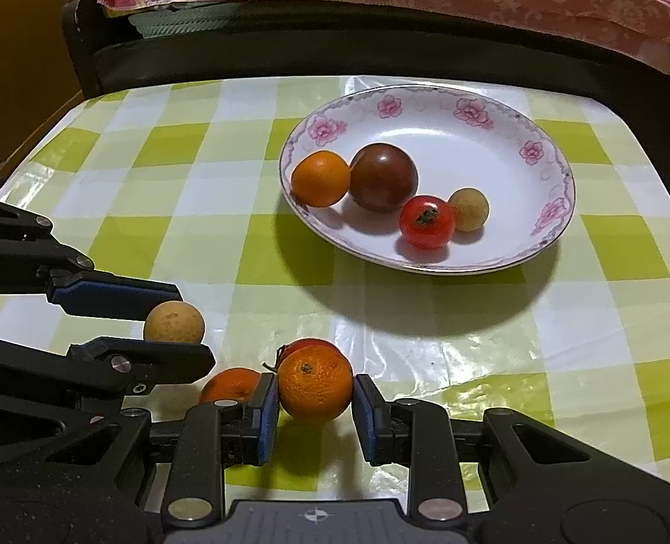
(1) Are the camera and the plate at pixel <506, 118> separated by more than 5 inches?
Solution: yes
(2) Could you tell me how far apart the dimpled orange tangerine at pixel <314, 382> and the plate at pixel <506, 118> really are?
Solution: Going straight from the dimpled orange tangerine at pixel <314, 382> to the plate at pixel <506, 118> covers 9.4 inches.
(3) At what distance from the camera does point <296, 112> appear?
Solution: From where the picture was taken, point <296, 112> is about 13.2 inches away.
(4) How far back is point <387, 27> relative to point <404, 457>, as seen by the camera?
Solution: The camera's distance to point <387, 27> is greater than its distance to point <404, 457> by 9.2 inches.
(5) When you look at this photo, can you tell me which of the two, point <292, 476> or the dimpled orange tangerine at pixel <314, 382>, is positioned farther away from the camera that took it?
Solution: When point <292, 476> and the dimpled orange tangerine at pixel <314, 382> are compared by camera distance, the farther is point <292, 476>.
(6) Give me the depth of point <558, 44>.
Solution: Relative to the camera, point <558, 44> sits at a depth of 12.2 inches.
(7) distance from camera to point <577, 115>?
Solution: The camera is separated from point <577, 115> by 12.5 inches.
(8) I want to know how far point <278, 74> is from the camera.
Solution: The image puts point <278, 74> at a depth of 14.7 inches.
